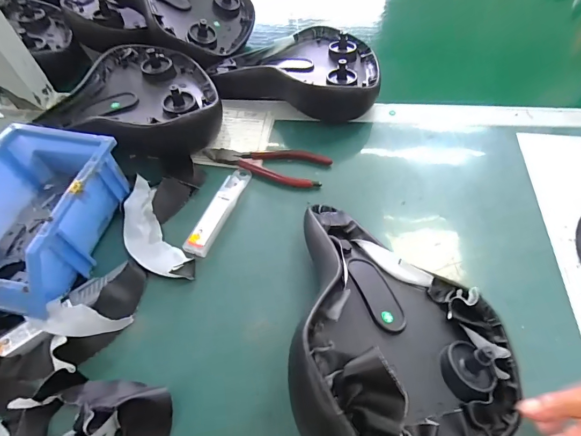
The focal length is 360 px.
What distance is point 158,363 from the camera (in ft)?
1.098

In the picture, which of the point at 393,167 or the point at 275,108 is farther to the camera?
the point at 275,108

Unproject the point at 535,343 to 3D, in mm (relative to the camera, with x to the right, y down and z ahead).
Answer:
(234, 120, 327)

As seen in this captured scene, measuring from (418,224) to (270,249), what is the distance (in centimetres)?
17.4

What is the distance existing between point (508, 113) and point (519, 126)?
0.087 feet

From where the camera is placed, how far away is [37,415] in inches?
12.25

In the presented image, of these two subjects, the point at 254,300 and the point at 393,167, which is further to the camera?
the point at 393,167

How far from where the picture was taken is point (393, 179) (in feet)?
1.477

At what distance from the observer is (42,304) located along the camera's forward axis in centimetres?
34.3

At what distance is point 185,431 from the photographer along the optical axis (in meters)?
0.302

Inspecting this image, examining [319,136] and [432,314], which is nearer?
[432,314]

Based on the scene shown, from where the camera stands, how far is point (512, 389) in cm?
26.3

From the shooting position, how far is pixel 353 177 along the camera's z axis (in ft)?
1.481

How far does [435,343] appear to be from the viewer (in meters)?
0.281

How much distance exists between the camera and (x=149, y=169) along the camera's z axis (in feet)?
1.512

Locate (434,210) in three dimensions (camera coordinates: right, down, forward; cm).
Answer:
(17.3, -0.9, 42.0)

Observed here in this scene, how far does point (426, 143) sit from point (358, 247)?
0.230m

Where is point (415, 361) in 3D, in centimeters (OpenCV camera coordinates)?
(9.5, 10.9, 26.8)

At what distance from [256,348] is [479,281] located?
0.783ft

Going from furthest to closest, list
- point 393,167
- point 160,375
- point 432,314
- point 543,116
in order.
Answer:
point 543,116
point 393,167
point 160,375
point 432,314

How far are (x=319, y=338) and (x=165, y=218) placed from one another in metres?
0.256

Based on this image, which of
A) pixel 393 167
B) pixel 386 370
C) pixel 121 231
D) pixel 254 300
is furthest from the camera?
pixel 393 167

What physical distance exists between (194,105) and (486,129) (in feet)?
1.305
